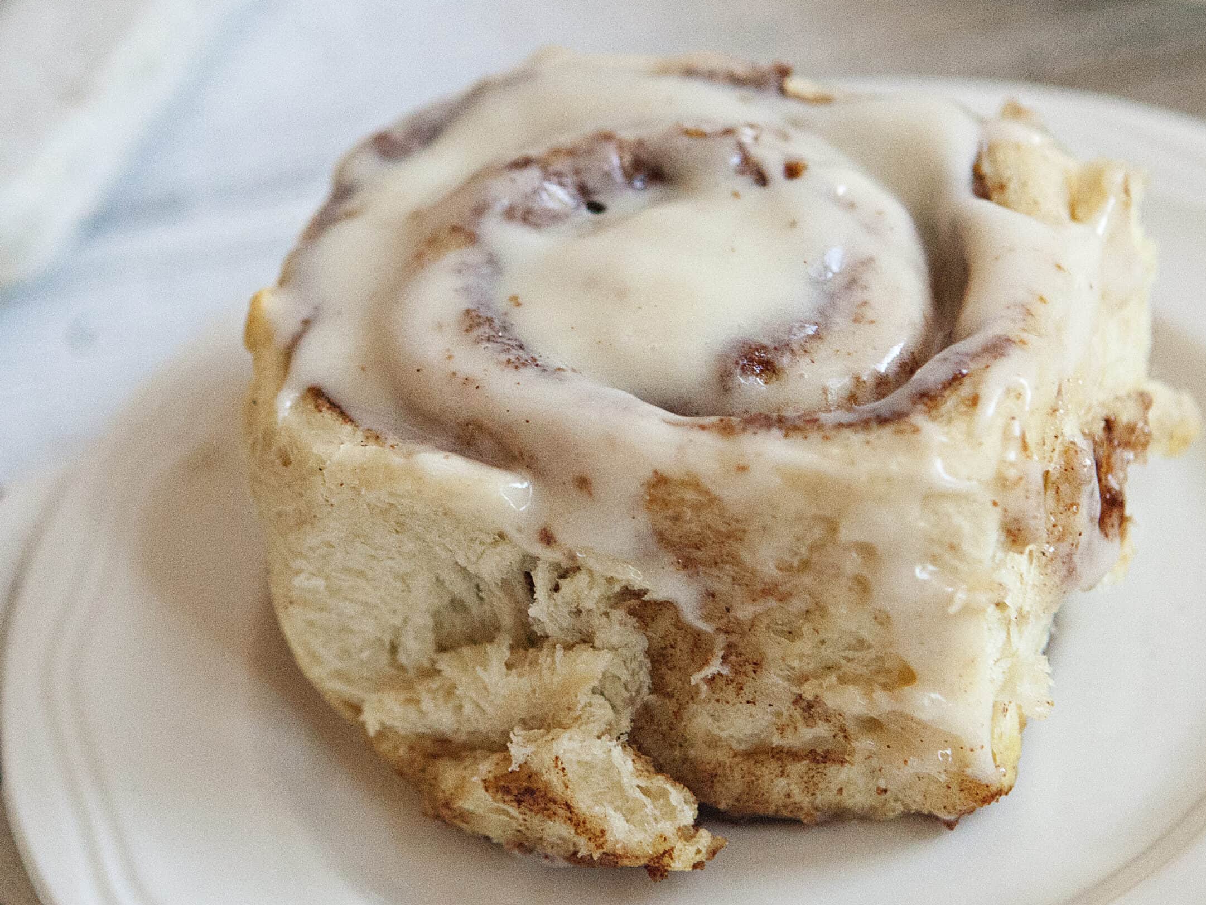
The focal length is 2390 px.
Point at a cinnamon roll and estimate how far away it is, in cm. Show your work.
Location: (697, 443)
Endpoints: (269, 529), (1147, 357)
Size in pixels = √((1147 − 269)² + (529 − 357)²) = 895 px
True size ≈ 8.7 cm
Distance from the camera = focal length × true size ÷ size in pixels = 2390 × 8.7 ÷ 895 = 23.2 cm
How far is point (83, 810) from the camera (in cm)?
23.3
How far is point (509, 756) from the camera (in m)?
0.232
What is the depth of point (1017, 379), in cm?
22.0
